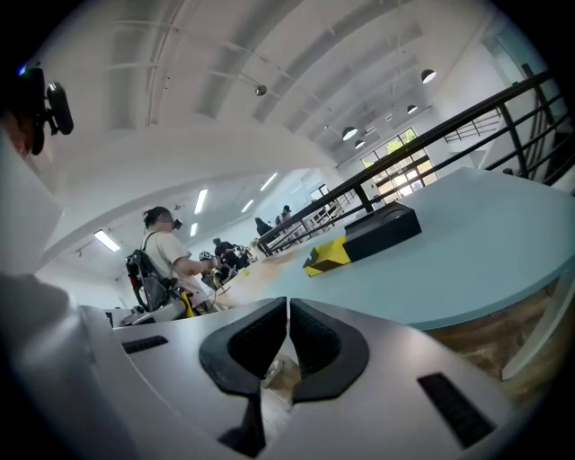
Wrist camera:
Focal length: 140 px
### From the camera's point of view, is the surface at (261, 245) or the surface at (365, 270) farther away?
the surface at (261, 245)

### Would you say the surface at (269, 101) is behind the surface at (311, 134), depth-wise, from the camera's view?
no

### From where this photo was taken, how far away is the surface at (286, 146)?
11.8ft

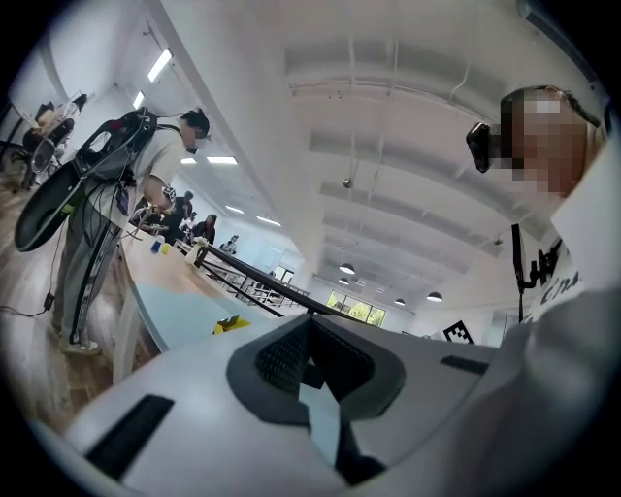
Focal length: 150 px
### From the camera's point of view, is the surface at (363, 229) or the surface at (334, 153) farther away?
the surface at (363, 229)

### Would you say the surface at (339, 150) is behind the surface at (414, 139), depth-wise, from the camera's view?
yes

### From where this photo was taken, how far away is the surface at (380, 242)?
14.9ft

